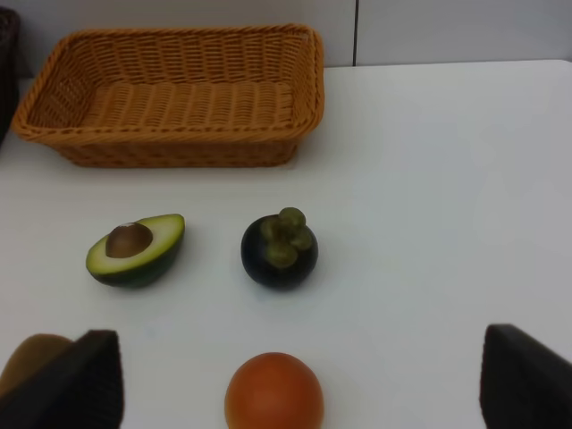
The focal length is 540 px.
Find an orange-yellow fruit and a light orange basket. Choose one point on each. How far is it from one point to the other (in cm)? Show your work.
Orange-yellow fruit: at (272, 391), depth ≈ 33.3 cm
Light orange basket: at (169, 147), depth ≈ 52.9 cm
Offset in the image plane ≈ 20.5 cm
Depth offset = 52.9 - 33.3 = 19.6 cm
Straight-line distance = √(offset in the image plane² + depth offset²) = √(20.5² + 19.6²) = 28.4 cm
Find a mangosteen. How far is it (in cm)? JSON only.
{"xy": [279, 248], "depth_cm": 41.3}
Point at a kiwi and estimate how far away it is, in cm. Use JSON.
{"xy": [31, 358], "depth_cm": 36.4}
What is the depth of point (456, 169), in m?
0.54
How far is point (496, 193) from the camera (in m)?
0.52
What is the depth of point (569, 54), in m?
0.66
